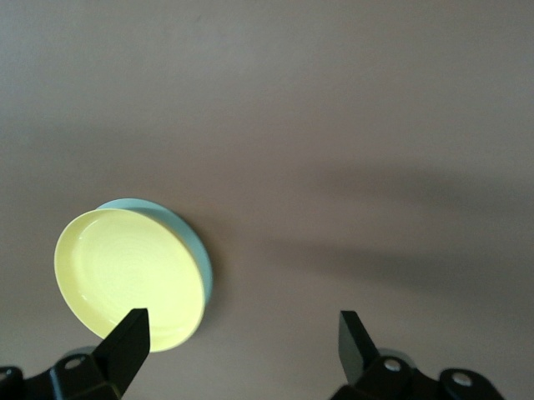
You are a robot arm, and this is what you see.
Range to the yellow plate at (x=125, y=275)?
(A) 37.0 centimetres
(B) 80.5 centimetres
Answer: A
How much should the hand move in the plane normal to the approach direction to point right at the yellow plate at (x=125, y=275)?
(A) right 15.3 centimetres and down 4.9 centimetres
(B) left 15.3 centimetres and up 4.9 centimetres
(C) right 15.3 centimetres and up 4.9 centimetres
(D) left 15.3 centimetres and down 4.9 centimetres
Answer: D
